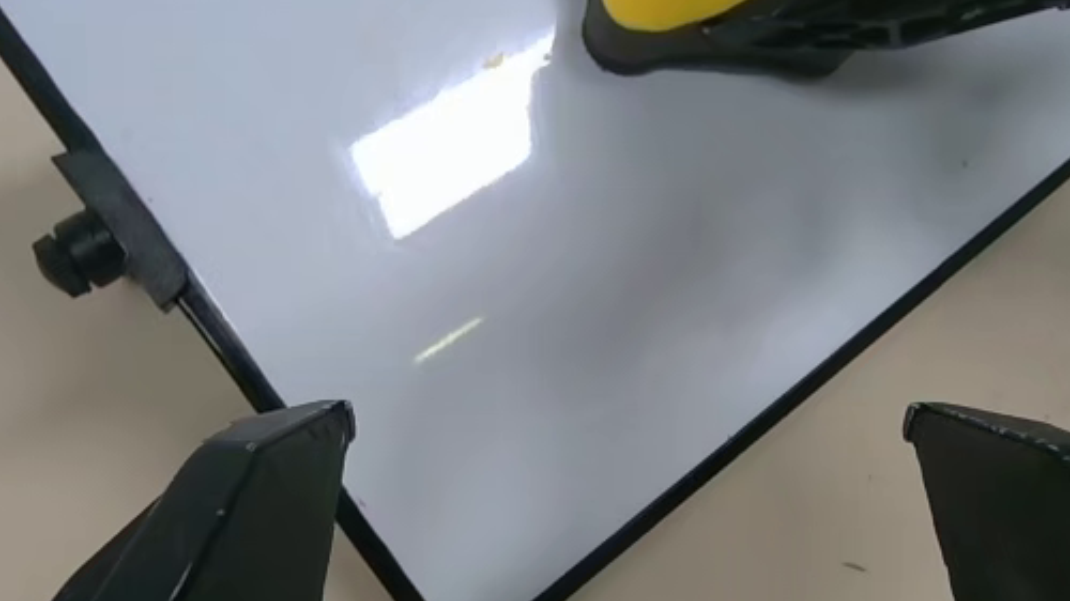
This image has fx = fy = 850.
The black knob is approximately 1.3 cm in width.
